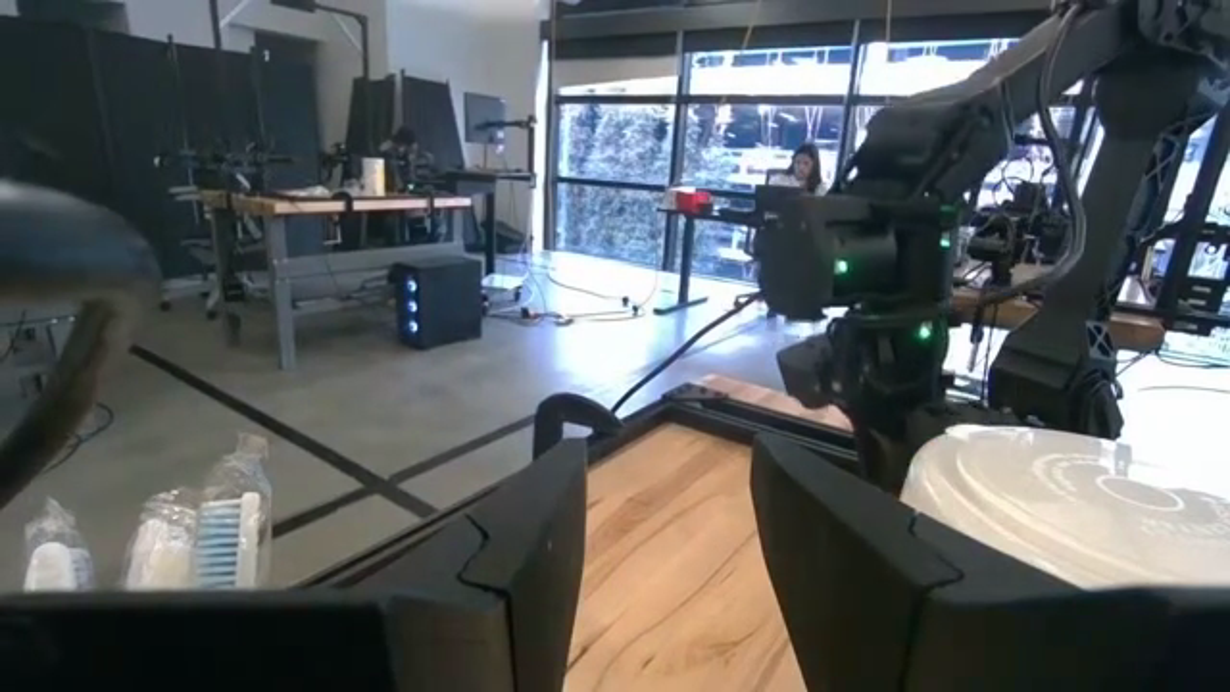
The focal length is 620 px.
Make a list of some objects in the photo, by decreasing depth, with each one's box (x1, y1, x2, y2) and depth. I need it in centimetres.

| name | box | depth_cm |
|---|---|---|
| black monitor | [465, 92, 507, 146] | 421.4 |
| red box | [676, 190, 713, 215] | 411.0 |
| black desk | [444, 169, 534, 275] | 407.6 |
| black desk | [653, 208, 761, 315] | 392.0 |
| black computer tower | [390, 256, 482, 350] | 359.1 |
| white paper roll | [361, 158, 386, 196] | 341.4 |
| wooden workbench | [200, 190, 473, 217] | 293.9 |
| wooden workbench | [565, 377, 844, 692] | 43.7 |
| wrapped toothbrush | [25, 498, 94, 592] | 19.2 |

